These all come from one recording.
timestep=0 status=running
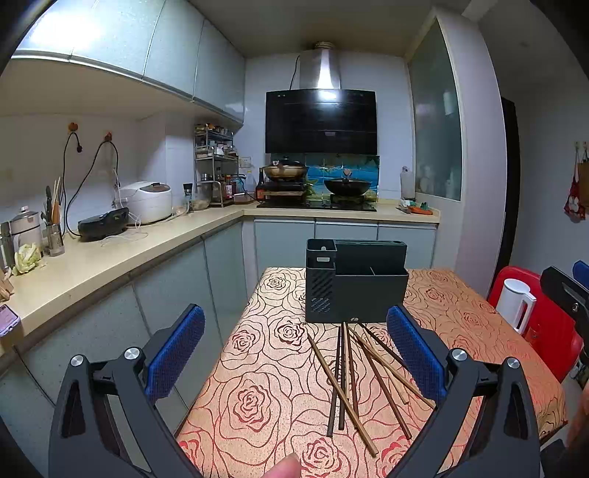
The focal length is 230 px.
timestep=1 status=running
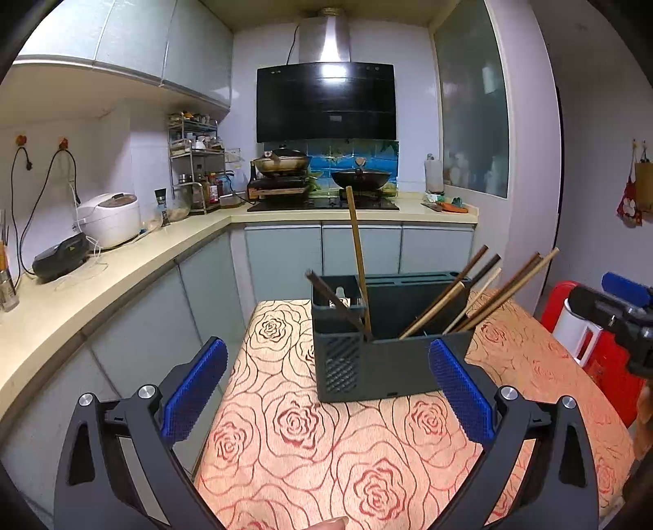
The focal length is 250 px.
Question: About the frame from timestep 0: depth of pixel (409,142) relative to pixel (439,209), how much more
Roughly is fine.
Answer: Approximately 15 inches.

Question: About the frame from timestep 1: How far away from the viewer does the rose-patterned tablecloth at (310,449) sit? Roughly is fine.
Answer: Approximately 10 inches.

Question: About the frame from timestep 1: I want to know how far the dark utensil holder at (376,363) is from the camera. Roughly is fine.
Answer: Approximately 11 inches.

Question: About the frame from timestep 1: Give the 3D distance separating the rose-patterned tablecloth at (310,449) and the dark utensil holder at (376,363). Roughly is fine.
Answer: Approximately 5 inches.

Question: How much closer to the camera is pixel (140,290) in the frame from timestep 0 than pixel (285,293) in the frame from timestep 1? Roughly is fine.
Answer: 27 inches.

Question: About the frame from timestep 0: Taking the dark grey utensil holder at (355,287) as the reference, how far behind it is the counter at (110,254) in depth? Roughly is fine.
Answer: Approximately 5 inches.

